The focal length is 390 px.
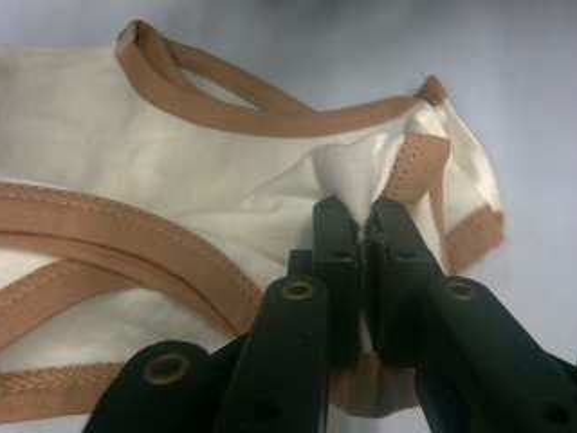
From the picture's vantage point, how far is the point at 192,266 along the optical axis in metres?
0.116

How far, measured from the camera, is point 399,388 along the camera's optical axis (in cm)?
8.3

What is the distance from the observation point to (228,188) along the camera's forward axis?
16.0cm

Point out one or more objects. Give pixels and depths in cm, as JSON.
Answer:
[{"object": "tan binding", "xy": [210, 105], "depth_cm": 17.2}]

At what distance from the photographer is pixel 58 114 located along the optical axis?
19.0 centimetres

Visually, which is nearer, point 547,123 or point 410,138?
point 410,138

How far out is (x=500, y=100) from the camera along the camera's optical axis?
0.484ft

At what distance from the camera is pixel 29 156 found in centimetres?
18.6

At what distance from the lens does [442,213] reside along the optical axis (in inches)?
4.65

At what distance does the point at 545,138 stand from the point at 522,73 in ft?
0.098

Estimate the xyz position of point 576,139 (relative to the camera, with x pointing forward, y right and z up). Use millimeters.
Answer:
(137, 107, 29)

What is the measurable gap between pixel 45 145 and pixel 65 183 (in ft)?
0.078

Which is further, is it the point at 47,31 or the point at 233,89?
the point at 47,31

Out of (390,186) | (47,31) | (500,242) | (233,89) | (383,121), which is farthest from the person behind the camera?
(47,31)

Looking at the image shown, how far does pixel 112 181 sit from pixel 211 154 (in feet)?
0.147

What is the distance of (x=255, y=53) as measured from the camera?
17.7 cm

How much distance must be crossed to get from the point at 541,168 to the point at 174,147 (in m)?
0.146

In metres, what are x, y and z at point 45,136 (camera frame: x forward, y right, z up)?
(0.187, -0.110, 0.037)
